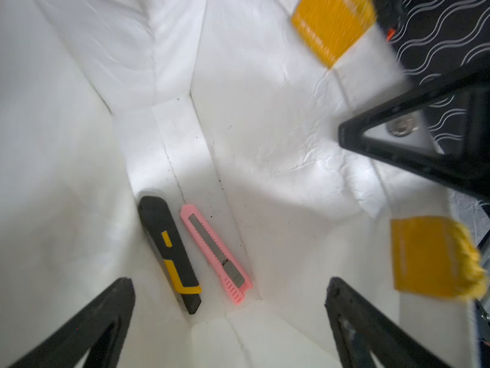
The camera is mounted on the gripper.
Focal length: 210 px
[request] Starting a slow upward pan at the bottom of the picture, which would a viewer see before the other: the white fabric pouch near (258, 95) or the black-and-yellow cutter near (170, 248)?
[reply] the black-and-yellow cutter
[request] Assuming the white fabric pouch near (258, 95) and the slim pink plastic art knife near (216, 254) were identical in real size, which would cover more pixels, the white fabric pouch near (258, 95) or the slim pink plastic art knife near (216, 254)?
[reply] the white fabric pouch
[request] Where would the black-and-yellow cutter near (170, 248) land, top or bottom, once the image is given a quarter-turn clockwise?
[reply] top
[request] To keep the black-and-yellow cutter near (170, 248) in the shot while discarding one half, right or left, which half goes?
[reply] right
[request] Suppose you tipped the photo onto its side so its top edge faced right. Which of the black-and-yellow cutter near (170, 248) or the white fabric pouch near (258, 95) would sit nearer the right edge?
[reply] the white fabric pouch
